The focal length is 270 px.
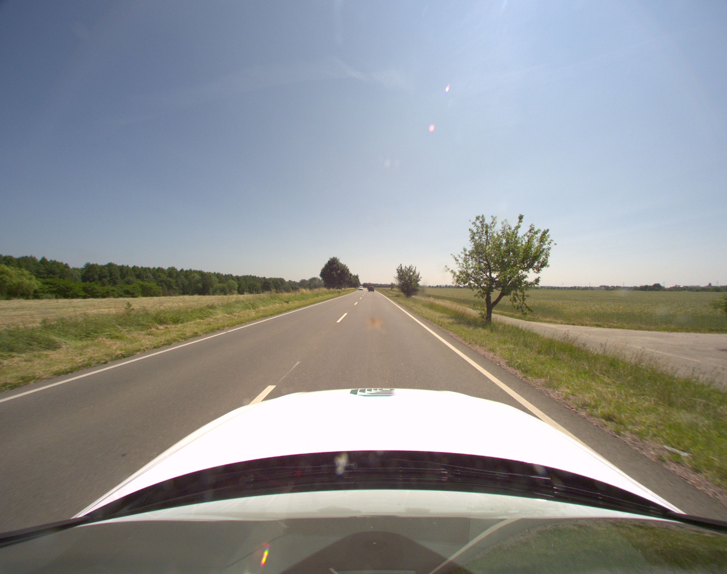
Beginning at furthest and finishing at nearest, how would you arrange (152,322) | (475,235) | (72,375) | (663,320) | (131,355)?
(663,320) → (475,235) → (152,322) → (131,355) → (72,375)

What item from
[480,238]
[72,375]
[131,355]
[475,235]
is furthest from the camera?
[475,235]

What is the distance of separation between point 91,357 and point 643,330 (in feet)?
78.1

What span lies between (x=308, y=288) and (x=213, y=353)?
97.7 feet

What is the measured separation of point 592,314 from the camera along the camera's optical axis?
1868cm

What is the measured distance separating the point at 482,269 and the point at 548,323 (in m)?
8.31

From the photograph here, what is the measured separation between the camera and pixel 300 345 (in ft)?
23.8

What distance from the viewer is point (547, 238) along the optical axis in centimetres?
1227

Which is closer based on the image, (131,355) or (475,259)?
(131,355)

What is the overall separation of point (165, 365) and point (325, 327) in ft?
18.3

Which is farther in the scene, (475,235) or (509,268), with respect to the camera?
(475,235)

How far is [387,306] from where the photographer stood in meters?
21.7

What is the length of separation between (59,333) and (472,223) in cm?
1602

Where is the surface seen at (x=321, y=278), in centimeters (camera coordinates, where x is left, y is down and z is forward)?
(1126, -160, 6475)

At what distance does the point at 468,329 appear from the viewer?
1018 cm

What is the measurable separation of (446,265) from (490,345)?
886 cm

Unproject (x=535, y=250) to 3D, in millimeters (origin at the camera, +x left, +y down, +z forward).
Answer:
(-7653, -1571, 12503)

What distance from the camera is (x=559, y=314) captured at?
1985 cm

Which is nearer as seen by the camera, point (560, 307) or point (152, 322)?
point (152, 322)

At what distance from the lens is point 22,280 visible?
171 ft

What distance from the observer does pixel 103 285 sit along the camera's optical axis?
7800 cm

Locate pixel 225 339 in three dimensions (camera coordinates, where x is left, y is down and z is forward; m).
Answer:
(4.39, 1.64, 8.37)

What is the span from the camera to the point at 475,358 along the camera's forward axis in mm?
5653
